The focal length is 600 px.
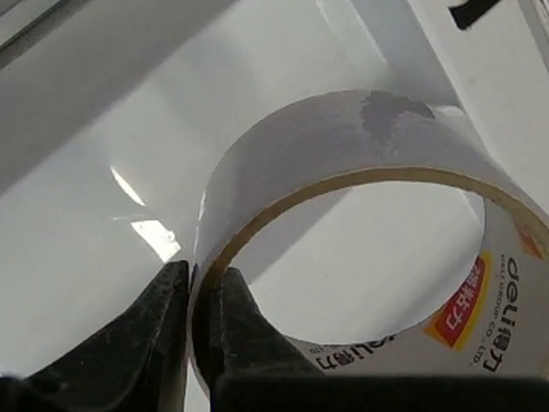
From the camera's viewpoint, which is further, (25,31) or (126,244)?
(126,244)

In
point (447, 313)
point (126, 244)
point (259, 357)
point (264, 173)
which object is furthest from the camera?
point (126, 244)

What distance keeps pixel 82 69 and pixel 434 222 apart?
18.9 centimetres

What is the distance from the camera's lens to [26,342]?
0.243 m

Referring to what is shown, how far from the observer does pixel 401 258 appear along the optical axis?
1.021 feet

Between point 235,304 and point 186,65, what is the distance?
0.521 ft

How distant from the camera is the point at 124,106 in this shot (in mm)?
241

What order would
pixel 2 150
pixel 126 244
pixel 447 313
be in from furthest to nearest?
pixel 126 244 → pixel 2 150 → pixel 447 313

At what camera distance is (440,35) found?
30.0 centimetres

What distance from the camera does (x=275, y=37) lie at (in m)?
0.262

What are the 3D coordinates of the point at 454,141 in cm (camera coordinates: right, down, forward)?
(4.0, -1.5, 13.9)

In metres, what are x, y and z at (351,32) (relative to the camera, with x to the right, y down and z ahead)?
(0.035, -0.079, 0.277)

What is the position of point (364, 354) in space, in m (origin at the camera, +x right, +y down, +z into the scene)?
(0.026, 0.044, 0.180)

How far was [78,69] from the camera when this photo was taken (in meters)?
0.234

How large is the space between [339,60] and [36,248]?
15.6 centimetres

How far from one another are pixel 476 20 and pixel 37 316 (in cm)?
25.2

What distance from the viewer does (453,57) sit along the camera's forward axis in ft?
0.999

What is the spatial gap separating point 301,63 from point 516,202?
0.164 meters

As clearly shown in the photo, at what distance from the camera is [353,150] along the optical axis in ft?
0.406

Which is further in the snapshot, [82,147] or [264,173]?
[82,147]

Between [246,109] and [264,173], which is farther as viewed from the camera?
[246,109]

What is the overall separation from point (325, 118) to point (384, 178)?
29mm

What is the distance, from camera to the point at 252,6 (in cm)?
25.5
